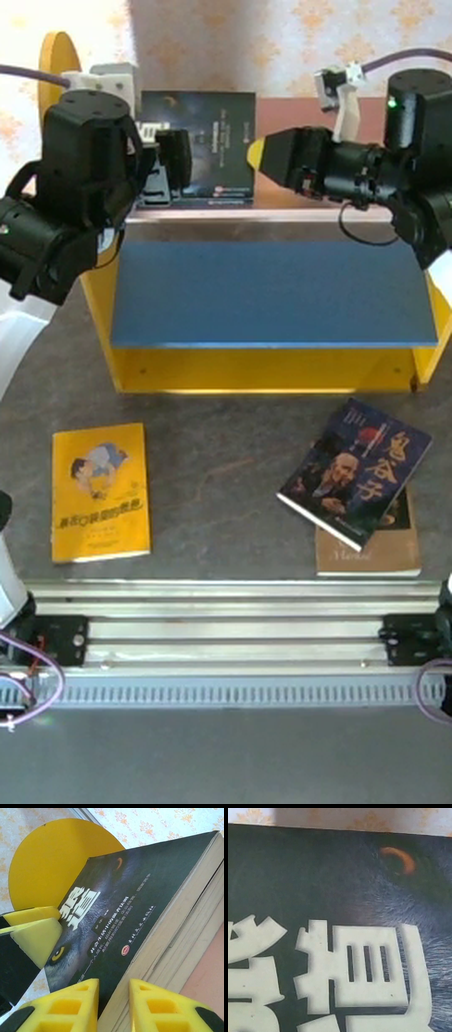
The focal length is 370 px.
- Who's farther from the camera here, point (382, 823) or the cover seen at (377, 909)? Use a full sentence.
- Of point (382, 823) and the cover seen at (377, 909), the one sitting further away is point (382, 823).
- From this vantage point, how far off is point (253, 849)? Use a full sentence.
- Measured from the camera, point (253, 849) is 14.8 cm away.
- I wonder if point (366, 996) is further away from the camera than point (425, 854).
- no
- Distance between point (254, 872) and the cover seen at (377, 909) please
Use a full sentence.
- distance from point (254, 872) to the cover seen at (377, 909) is roughly 4.9 cm
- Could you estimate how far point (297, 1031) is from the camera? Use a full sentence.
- Point (297, 1031) has a depth from the camera of 10.7 cm.
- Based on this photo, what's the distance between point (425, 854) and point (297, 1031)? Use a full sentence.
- The Euclidean distance from point (425, 854) to point (297, 1031) measures 9.6 cm.
